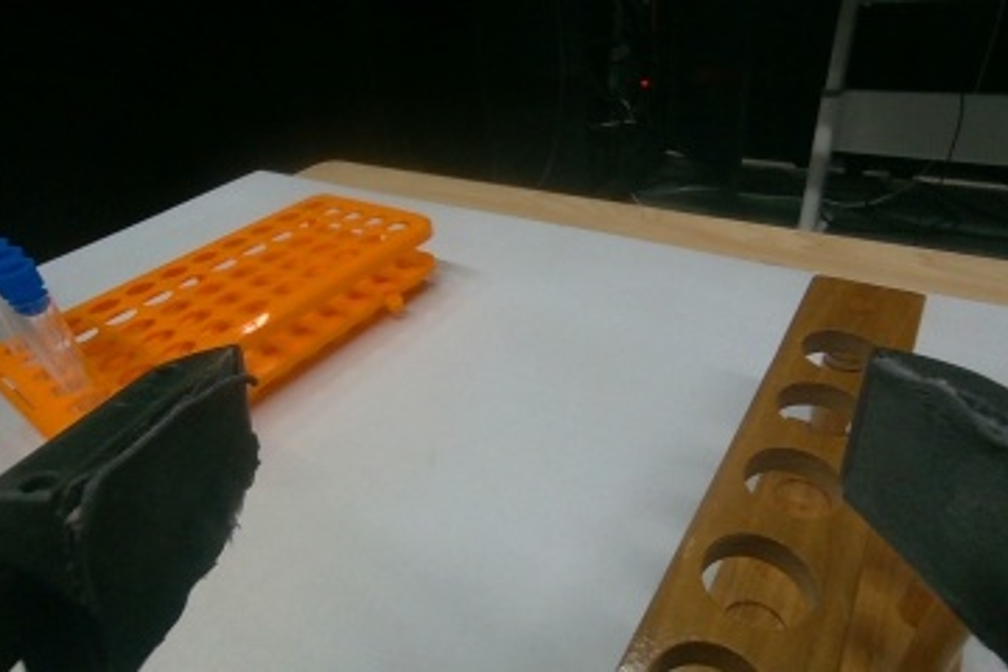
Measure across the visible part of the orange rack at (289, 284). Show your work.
Actual size ≈ 23.6 cm
Edge pixels: (28, 417), (431, 227)
Size in the image = √((431 − 28)² + (417 − 227)²) = 446 px
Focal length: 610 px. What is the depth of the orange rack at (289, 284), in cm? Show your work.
Depth = focal length × actual size ÷ size in the image = 610 × 23.6 ÷ 446 = 32.3 cm
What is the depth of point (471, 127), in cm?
162.9
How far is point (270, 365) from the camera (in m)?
0.332
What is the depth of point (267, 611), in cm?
23.1
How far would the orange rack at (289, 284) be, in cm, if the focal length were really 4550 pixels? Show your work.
Depth = focal length × actual size ÷ size in the image = 4550 × 23.6 ÷ 446 = 240.8 cm
